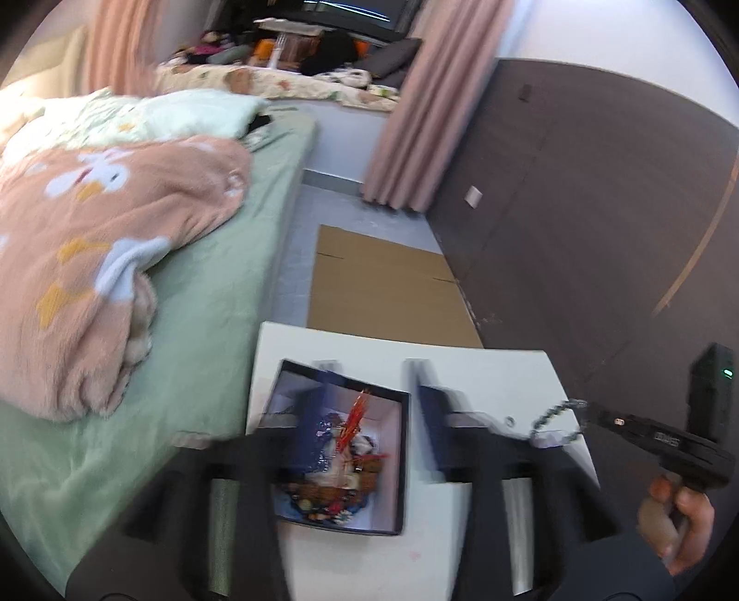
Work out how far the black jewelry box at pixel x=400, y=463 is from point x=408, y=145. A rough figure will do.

61 in

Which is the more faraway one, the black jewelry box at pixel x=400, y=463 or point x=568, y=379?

point x=568, y=379

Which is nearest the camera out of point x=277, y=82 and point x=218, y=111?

point x=218, y=111

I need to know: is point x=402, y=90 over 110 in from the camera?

no

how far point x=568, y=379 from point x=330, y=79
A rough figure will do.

73 in

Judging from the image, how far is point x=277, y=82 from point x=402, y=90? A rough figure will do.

27 in

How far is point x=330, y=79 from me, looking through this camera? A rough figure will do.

52 in

